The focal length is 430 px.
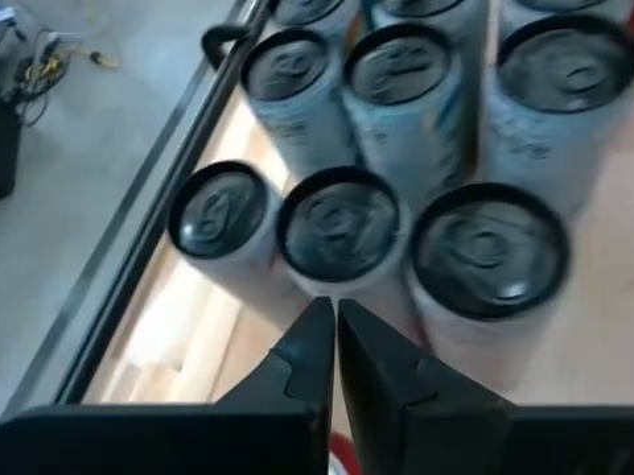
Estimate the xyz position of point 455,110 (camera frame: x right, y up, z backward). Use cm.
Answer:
(6.7, 6.2, -21.3)

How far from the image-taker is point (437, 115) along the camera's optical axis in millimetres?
204

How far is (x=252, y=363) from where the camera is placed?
37.2 cm

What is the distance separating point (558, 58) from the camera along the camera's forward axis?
0.589ft

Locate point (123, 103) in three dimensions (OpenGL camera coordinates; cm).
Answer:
(-99.7, 69.0, -214.8)

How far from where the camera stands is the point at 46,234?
187.9 cm

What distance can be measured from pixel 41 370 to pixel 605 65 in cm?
188.2

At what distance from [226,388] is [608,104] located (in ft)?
1.089

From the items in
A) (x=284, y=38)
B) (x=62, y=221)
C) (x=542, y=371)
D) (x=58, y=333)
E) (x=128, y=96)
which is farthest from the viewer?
(x=128, y=96)

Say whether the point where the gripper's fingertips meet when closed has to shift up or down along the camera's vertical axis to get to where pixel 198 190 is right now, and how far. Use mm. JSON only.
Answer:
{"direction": "up", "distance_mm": 43}

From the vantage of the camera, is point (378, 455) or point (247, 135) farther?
point (247, 135)

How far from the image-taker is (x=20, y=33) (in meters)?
2.776

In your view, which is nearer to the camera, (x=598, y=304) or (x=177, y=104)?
(x=598, y=304)

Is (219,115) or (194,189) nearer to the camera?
(194,189)

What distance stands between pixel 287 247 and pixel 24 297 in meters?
2.012

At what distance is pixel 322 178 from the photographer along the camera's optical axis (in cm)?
18.8

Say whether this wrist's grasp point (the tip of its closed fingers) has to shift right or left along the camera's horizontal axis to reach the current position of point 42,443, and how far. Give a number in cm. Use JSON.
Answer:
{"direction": "left", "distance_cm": 2.7}

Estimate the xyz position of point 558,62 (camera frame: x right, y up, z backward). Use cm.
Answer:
(9.8, 7.1, -17.8)

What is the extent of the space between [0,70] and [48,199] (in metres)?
1.380

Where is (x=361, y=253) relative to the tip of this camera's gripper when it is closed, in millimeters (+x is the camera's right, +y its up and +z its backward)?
(12, 14, -58)

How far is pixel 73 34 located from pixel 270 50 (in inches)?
121.41

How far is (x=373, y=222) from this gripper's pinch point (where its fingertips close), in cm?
7.1

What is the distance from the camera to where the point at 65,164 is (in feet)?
6.780

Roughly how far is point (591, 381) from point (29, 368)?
185.4 cm

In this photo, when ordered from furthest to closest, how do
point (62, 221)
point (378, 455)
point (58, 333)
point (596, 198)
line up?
point (62, 221) > point (58, 333) > point (596, 198) > point (378, 455)

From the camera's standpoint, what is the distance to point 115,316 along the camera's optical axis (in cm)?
43.4

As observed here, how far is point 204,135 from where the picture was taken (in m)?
0.516
